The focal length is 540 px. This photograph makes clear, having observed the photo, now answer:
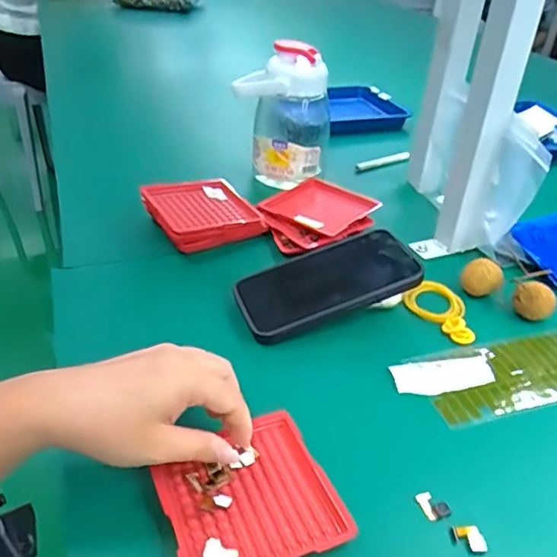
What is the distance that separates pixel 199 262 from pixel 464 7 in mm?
372

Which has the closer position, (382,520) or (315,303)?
(382,520)

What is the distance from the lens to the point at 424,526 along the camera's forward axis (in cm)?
33.0

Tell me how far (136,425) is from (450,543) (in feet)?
0.644

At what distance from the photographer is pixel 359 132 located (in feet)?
2.807

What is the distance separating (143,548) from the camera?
0.990 ft

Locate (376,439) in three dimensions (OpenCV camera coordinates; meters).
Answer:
(0.069, 0.113, 0.383)

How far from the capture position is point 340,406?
40.7 centimetres

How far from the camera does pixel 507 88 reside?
48.5 cm

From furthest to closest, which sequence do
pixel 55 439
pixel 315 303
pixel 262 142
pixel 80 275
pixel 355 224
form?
pixel 262 142 → pixel 355 224 → pixel 80 275 → pixel 315 303 → pixel 55 439

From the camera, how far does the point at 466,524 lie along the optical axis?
331 mm

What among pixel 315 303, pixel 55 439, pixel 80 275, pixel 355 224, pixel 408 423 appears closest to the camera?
pixel 55 439

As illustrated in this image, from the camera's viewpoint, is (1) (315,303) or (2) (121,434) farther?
(1) (315,303)

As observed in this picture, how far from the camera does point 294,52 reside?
2.068 ft

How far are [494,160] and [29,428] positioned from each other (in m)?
0.462

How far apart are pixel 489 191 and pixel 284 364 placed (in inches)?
10.92

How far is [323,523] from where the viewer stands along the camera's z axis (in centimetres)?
32.3

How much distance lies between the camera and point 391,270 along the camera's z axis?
475 mm

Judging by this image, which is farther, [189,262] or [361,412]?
[189,262]

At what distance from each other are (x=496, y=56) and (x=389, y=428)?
32.8cm

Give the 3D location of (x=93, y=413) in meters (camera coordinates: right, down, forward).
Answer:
(-0.096, 0.070, 0.284)

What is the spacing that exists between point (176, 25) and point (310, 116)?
1203mm

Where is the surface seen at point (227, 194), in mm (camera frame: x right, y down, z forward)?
(-58, -96, 622)
